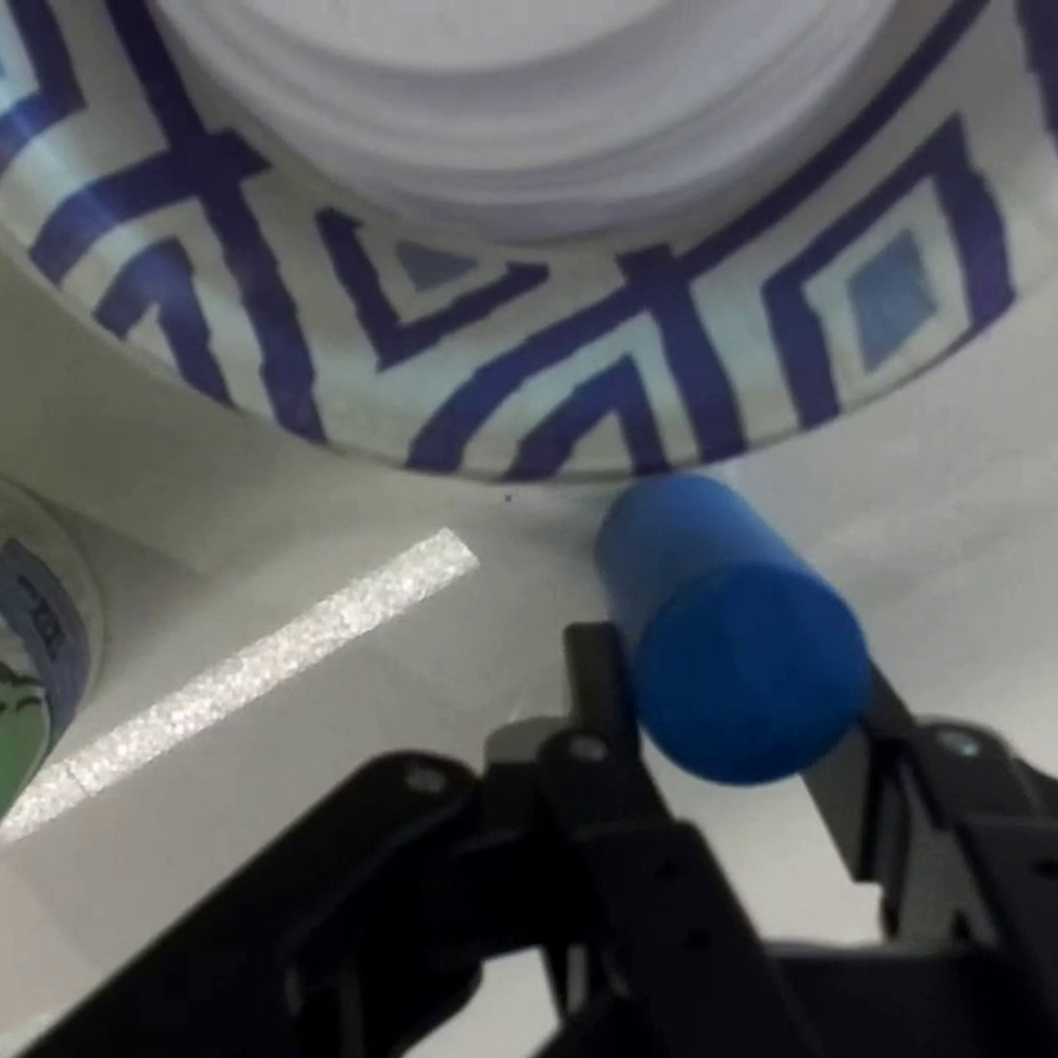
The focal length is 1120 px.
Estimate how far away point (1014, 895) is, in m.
0.09
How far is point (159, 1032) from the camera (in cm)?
8.5
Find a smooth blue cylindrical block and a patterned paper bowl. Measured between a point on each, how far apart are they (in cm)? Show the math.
Smooth blue cylindrical block: at (738, 627), depth ≈ 14.0 cm
Patterned paper bowl: at (569, 363), depth ≈ 13.2 cm
Offset across the image ≈ 3.8 cm
Depth offset = 14.0 - 13.2 = 0.8 cm
Distance = √(offset across the image² + depth offset²) = √(3.8² + 0.8²) = 3.9 cm
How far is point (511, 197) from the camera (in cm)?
12.8
